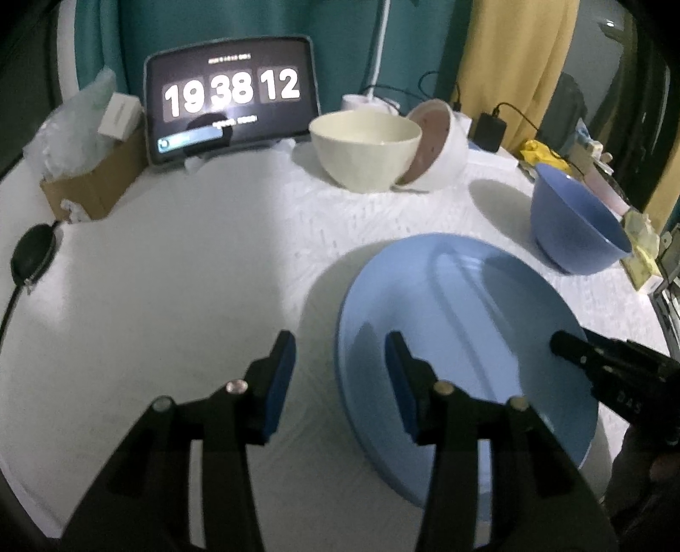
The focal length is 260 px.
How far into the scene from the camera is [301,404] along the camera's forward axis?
131 mm

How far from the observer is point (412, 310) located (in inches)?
6.45

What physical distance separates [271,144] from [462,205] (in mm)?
260

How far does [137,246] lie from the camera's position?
0.623 feet

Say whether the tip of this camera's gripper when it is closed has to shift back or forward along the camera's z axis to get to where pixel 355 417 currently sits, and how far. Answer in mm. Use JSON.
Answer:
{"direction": "back", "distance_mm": 32}

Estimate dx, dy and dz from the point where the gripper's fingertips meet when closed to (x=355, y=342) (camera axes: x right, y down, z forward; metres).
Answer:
(0.009, 0.001, 0.001)

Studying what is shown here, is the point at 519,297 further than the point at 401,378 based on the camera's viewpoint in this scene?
Yes

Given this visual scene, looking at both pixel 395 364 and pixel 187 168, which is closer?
pixel 395 364

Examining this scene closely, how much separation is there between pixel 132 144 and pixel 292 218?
242 mm

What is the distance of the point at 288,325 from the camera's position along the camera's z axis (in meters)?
0.162

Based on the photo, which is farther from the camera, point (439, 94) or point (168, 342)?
point (439, 94)

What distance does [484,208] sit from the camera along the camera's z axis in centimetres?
28.6

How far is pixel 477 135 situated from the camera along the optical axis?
1.214 ft

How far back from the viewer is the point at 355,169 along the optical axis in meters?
0.233

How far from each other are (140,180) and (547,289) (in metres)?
0.462

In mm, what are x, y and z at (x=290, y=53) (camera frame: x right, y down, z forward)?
(-66, -312, 268)

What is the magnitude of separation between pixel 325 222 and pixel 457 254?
0.117 m

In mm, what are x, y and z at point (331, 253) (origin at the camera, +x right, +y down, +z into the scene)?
(-5, -15, 206)

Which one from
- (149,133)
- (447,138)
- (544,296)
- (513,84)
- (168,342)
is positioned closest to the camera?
(168,342)

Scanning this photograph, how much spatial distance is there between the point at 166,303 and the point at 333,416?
13.8cm

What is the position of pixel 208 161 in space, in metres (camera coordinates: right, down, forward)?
(-0.169, -0.147, 0.290)

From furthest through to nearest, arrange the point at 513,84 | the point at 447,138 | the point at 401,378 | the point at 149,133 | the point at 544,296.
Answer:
the point at 513,84 > the point at 149,133 > the point at 447,138 > the point at 544,296 > the point at 401,378

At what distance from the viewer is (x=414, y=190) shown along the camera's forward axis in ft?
0.944

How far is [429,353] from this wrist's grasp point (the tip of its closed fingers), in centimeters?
6.0

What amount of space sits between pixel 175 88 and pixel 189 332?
1.008ft

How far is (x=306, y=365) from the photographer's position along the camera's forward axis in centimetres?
14.6

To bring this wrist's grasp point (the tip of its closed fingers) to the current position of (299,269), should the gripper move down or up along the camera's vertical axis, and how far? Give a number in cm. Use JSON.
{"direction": "up", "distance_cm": 3.8}
